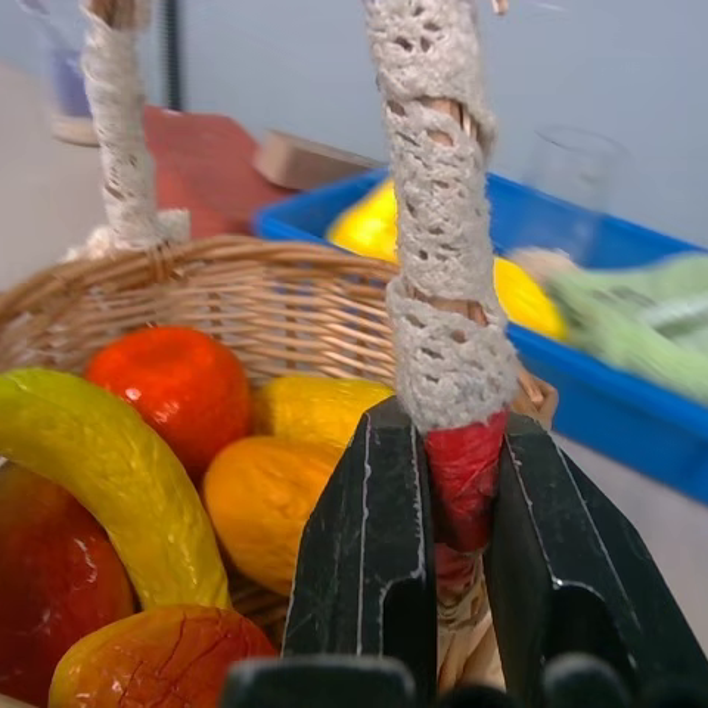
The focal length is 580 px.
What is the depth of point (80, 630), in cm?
16.0
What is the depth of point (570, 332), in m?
0.336
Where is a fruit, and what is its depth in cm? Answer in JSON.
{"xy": [165, 655], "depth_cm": 12.4}
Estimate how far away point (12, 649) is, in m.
0.157
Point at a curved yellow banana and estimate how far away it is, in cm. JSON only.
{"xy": [55, 424], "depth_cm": 14.8}
